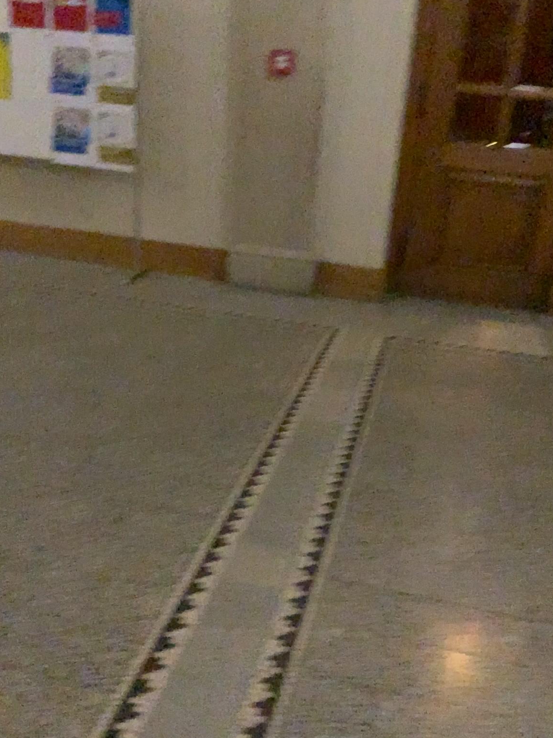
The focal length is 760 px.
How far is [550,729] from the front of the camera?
1.83m

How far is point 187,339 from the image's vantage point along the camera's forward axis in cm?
426

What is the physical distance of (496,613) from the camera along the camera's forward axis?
2.22 m

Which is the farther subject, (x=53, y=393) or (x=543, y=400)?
(x=543, y=400)

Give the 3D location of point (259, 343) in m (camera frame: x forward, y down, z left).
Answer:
(4.31, -0.15, 0.10)

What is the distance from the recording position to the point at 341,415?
11.4 ft

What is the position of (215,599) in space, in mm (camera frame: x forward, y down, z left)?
(2204, 659, 173)

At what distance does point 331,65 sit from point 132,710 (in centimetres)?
418

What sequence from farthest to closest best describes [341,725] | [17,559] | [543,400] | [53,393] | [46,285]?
[46,285]
[543,400]
[53,393]
[17,559]
[341,725]

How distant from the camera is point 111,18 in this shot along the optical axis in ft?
15.9

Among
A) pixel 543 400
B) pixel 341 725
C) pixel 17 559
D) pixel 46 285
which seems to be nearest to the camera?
pixel 341 725

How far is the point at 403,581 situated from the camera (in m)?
2.34

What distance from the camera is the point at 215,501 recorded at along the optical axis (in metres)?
2.70

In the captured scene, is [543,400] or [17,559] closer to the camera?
[17,559]

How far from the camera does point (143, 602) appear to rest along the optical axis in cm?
216

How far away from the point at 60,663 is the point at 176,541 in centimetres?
61

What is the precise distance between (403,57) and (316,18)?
60 centimetres

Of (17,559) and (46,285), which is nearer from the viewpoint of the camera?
(17,559)

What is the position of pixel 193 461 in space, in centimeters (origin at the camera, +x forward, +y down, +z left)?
(296, 36, 32)

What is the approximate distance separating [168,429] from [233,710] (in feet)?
5.01

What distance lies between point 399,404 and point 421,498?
0.87m

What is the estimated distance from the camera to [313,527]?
2.60m

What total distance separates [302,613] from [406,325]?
295 cm
